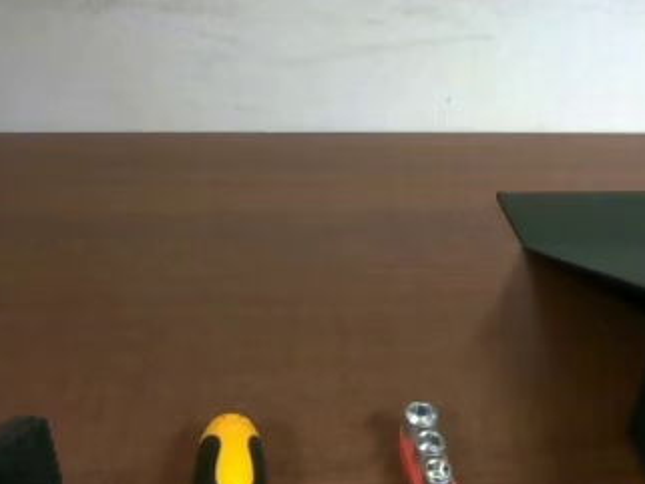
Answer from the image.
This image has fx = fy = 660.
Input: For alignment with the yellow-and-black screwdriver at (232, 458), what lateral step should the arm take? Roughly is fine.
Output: Left 56 millimeters
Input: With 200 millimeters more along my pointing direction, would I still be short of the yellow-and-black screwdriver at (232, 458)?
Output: No
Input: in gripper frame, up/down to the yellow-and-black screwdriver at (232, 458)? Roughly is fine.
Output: Down 133 millimeters
